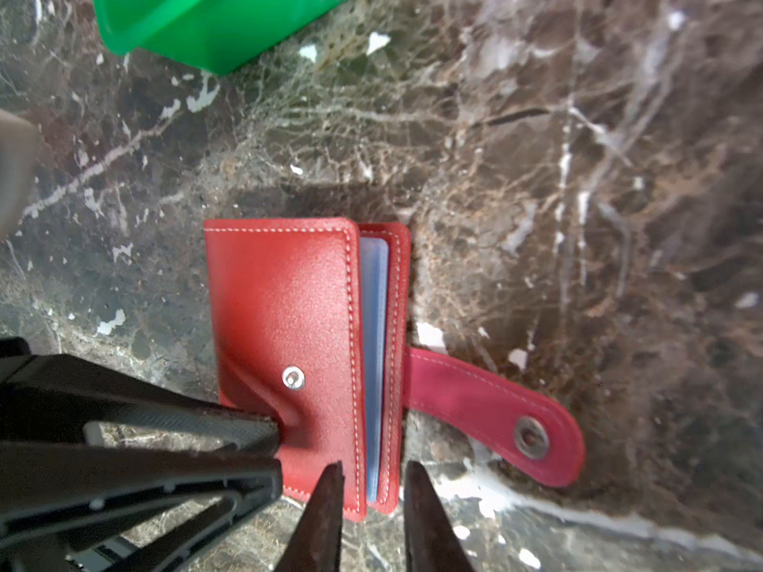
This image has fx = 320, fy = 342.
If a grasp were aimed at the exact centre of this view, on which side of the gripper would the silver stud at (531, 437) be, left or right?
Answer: right
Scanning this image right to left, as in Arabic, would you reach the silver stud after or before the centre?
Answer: before
